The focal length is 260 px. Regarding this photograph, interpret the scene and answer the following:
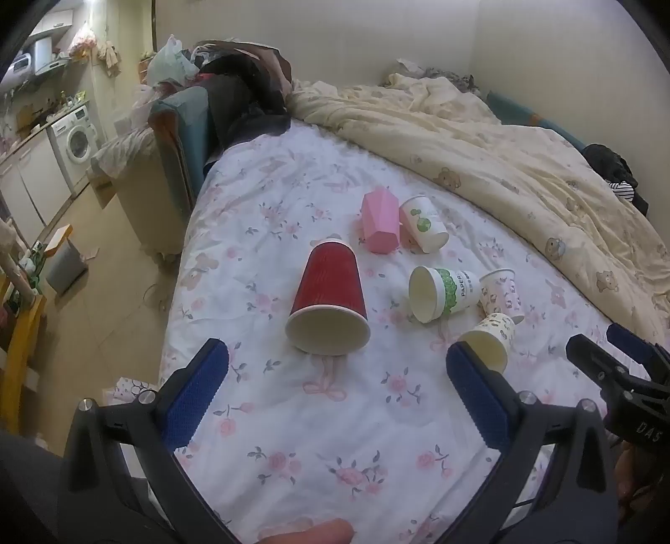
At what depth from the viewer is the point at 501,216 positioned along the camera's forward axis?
463 mm

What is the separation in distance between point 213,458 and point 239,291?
0.681 feet

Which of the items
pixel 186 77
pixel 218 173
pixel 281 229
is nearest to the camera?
pixel 281 229

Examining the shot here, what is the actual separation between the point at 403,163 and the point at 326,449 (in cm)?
61.1

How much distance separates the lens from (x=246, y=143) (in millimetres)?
599

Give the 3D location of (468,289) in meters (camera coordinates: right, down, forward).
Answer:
(0.168, 0.027, 0.298)

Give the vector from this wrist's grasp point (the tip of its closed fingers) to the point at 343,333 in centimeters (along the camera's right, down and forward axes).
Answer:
(0.7, 3.0, 12.1)

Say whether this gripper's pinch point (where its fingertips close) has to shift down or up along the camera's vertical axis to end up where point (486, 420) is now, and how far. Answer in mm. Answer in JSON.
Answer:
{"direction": "down", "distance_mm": 17}

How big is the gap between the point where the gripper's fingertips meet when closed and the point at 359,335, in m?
0.128

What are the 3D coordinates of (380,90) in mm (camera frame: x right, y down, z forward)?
(222, -912, 1075)

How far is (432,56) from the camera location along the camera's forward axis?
114.8 cm

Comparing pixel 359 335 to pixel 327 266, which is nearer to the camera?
pixel 359 335

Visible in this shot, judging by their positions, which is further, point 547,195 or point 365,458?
point 547,195

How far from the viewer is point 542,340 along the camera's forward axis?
0.292 meters

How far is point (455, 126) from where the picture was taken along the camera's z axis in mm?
736

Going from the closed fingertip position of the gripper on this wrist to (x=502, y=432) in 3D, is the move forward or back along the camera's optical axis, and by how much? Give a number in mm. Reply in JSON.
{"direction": "back", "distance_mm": 76}

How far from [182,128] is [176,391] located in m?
0.494

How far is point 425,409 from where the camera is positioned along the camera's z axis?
243mm

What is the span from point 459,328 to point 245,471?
30.5 centimetres

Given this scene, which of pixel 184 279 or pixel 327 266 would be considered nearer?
pixel 327 266

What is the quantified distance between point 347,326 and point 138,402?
202 millimetres

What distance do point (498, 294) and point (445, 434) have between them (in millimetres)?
193

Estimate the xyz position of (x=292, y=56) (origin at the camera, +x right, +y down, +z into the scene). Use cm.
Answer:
(-25.5, -123.0, 110.1)

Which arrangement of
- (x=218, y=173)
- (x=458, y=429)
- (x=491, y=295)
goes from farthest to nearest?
(x=218, y=173), (x=491, y=295), (x=458, y=429)

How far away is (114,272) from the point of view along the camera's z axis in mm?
893

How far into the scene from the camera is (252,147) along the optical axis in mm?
588

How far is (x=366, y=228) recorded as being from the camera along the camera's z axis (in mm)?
397
